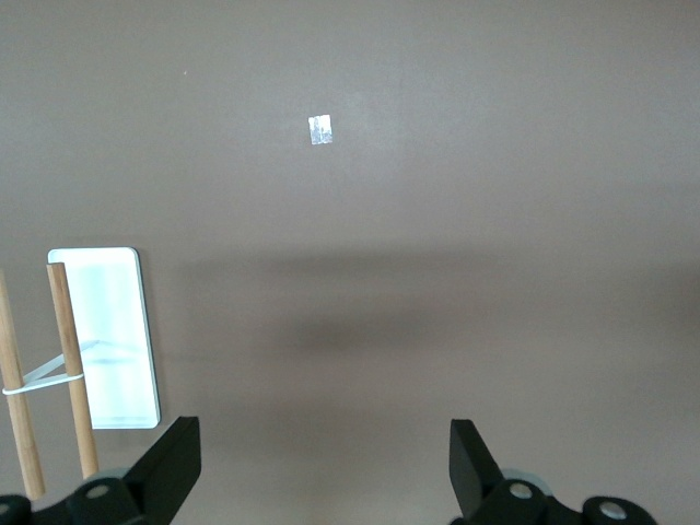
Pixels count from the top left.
Q: how far is it the white tray at (103,329) to the point at (249,200)
(Unit: cm)
A: Approx. 25.0 cm.
Q: Camera distance of the white tray at (103,329), in cm?
A: Approx. 52.8 cm.
Q: I'd like the distance from the camera to the point at (20,154). (Unit: cm)
A: Approx. 49.0 cm.
Q: From where this photo was taken, how far away is the point at (450,74), in cm?
A: Approx. 46.3 cm.
Q: Is it the point at (249,200) or the point at (46,458) that's closer to the camera?
A: The point at (249,200).
Q: How far apart, point to point, are the point at (46,458) and the point at (576,293), in cm?
A: Approx. 72.9 cm.
